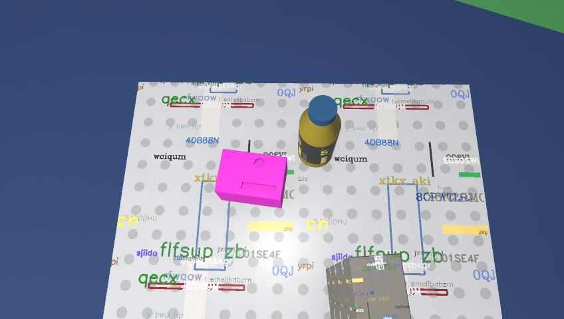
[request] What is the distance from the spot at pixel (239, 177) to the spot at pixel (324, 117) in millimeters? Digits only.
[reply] 134
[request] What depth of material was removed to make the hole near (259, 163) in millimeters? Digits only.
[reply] 5
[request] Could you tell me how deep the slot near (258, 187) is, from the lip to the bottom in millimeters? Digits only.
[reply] 4
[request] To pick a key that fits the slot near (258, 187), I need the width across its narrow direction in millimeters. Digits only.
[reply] 9
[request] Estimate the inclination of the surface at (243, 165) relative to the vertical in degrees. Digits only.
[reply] 90
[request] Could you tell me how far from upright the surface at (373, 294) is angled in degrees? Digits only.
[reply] 90
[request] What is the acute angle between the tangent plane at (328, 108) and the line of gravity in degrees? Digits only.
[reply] 90
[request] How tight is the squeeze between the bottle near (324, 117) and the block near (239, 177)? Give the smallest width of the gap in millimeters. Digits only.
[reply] 22
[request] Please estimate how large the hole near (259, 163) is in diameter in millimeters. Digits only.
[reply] 13
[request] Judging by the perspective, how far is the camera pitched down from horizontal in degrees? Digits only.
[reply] 72
